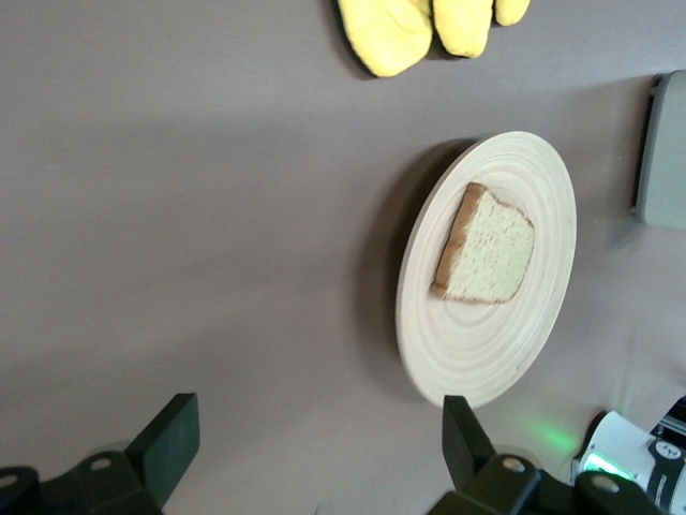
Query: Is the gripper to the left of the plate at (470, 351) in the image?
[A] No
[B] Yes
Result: B
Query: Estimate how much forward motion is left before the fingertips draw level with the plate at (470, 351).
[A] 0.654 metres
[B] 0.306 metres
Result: B
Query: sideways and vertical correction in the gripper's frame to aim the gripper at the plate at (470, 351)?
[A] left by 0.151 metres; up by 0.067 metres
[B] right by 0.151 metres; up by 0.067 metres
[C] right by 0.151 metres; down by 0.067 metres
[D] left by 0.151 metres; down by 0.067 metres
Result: C
